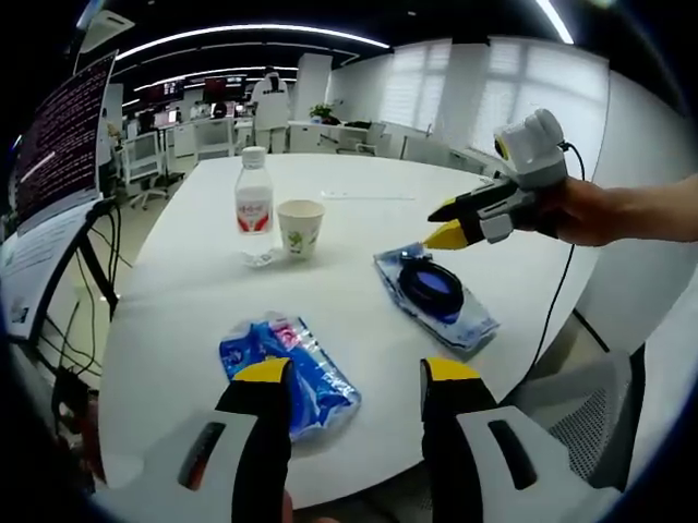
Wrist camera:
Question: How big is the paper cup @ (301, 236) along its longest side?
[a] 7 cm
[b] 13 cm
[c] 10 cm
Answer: c

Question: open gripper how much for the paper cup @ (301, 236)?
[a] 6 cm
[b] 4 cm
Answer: a

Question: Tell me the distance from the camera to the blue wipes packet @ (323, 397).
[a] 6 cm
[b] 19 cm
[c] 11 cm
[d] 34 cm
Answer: b

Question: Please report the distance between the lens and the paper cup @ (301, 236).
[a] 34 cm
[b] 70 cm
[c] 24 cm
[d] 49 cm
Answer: a

